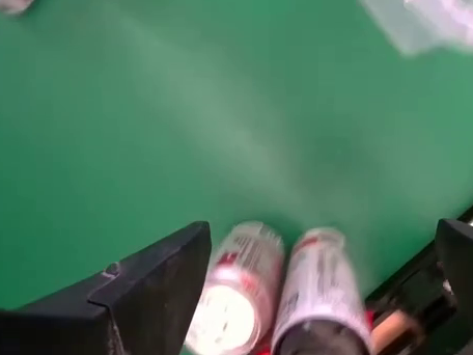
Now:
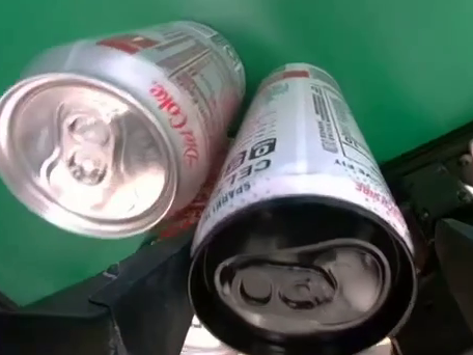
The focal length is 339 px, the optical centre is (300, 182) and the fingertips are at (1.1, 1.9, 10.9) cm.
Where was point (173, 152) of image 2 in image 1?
[255, 308]
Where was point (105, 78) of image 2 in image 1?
[221, 280]
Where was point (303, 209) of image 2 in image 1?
[314, 322]
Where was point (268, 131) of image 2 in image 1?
[295, 288]
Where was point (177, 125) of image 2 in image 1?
[255, 294]
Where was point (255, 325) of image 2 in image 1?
out of view
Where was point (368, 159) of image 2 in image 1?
[345, 291]
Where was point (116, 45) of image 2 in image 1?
[223, 262]
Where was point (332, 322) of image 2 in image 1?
out of view
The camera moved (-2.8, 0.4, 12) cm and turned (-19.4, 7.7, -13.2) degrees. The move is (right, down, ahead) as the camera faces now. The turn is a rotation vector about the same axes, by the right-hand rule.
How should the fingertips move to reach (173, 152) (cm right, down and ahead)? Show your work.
Same point in image 1: (255, 308)
Lens distortion: small, but the shift is too small to rely on once the turn is undone
Depth: about 10.9 cm
Right of the camera = (x - centre x) * depth / focal length = (173 - 300) * 10.9 / 339 = -4.1 cm
Down from the camera = (y - centre y) * depth / focal length = (152 - 182) * 10.9 / 339 = -1.0 cm
From the fingertips = (right, down, depth) - fingertips = (-4.1, -1.0, 10.9) - (1.1, 1.9, 10.9) = (-5.2, -2.9, 0.0) cm
Between the fingers? no
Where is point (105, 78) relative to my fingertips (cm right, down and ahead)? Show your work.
Same point in image 1: (221, 280)
Lens distortion: small
Corrected for the turn = (221, 280) rotated by (19.4, -7.7, 13.2) degrees = (167, 139)
Shift in x = 167 - 105 = 62 px
Pixels from centre = 167 - 300 = -133 px
Depth = (focal length * move right - pixels from centre * move ahead) / shift = (339 * (-2.8) - (-133) * 12) / 62 = (-949.2 - (-1596)) / 62 = 646.8 / 62 = 10.4 cm
Right of the camera = (x - centre x) * depth / focal length = (105 - 300) * 10.4 / 339 = -6.0 cm
Down from the camera = (y - centre y) * depth / focal length = (78 - 182) * 10.4 / 339 = -3.2 cm
From the fingertips = (right, down, depth) - fingertips = (-6.0, -3.2, 10.4) - (1.1, 1.9, 10.9) = (-7.1, -5.1, -0.5) cm
Between the fingers? no
